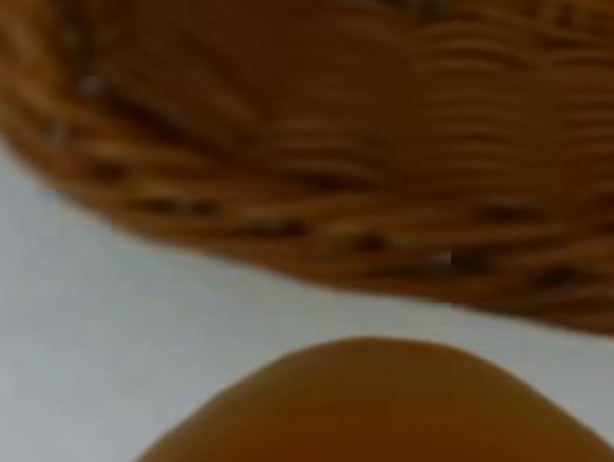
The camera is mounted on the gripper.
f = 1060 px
Is the point at column 427, row 262 farther from the camera than the point at column 78, row 310? (yes/no)
no
Is it the point at column 250, row 312 or the point at column 160, row 220 that's closer to the camera?
point at column 160, row 220
What's the distance from my viewpoint to the point at column 285, row 315 (cm)?
21
depth from camera for the point at column 114, row 206
Report lengths in cm.
14
Report the depth value at the point at column 453, row 262. Report lengths in cm.
13
